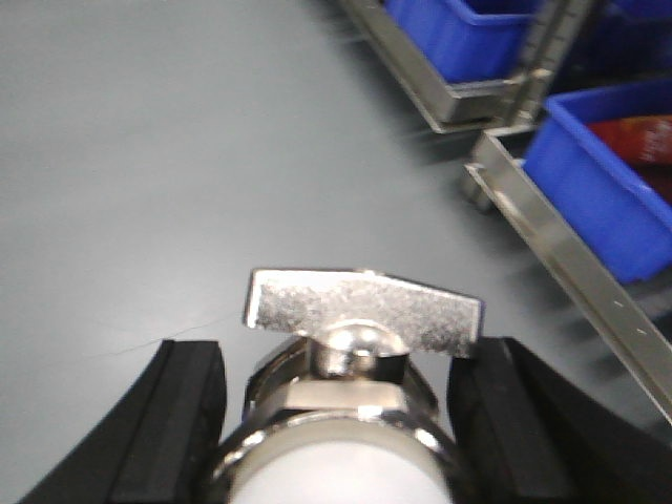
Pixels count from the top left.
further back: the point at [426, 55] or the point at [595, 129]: the point at [426, 55]
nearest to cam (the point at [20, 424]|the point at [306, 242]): the point at [20, 424]
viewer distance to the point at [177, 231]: 130 cm
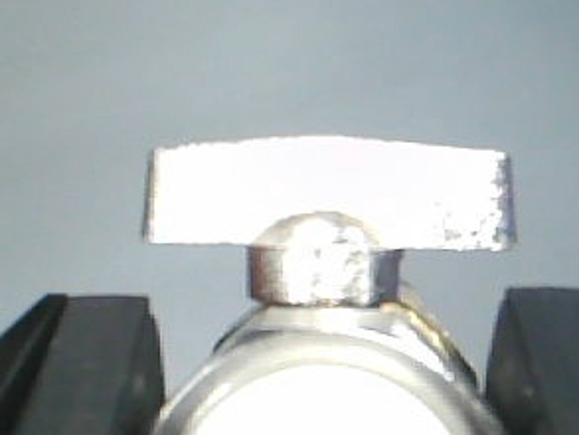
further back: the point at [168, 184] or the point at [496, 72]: the point at [496, 72]
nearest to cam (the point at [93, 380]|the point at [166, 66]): the point at [93, 380]
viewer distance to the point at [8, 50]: 170 cm
